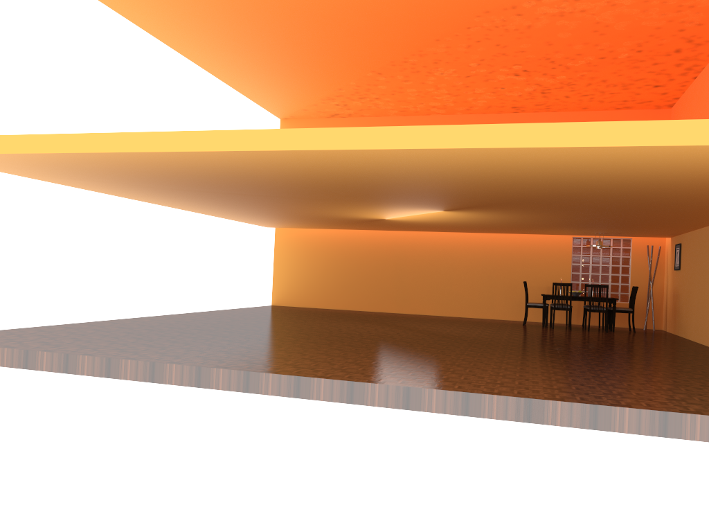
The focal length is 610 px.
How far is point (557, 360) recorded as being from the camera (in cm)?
629

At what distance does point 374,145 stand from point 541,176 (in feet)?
5.57

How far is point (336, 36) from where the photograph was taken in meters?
8.84

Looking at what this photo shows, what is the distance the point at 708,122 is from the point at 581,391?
2030 mm

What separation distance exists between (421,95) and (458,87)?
0.82m

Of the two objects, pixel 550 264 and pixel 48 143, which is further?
pixel 550 264

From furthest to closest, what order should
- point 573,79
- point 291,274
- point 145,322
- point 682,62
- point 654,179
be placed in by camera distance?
point 291,274
point 573,79
point 682,62
point 145,322
point 654,179

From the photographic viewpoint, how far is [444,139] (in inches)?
173

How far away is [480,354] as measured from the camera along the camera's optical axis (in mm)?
6522

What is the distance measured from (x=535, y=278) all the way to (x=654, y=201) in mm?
5717

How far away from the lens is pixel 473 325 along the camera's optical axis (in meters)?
10.6

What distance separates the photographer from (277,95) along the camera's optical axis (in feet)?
39.2

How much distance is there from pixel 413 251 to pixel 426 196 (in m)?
5.95

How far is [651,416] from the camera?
3969 millimetres

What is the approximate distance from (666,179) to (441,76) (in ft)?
19.2

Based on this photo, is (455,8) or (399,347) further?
(455,8)

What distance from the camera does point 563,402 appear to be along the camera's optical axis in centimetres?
412

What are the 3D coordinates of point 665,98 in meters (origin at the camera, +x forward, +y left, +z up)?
(11.04, -5.58, 3.01)

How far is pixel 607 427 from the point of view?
4039 millimetres

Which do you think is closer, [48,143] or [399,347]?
[48,143]

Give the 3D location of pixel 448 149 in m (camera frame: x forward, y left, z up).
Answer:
(4.42, -0.68, 0.84)

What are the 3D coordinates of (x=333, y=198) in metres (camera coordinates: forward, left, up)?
(7.62, 0.26, 0.84)

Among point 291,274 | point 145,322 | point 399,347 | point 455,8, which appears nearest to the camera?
point 399,347
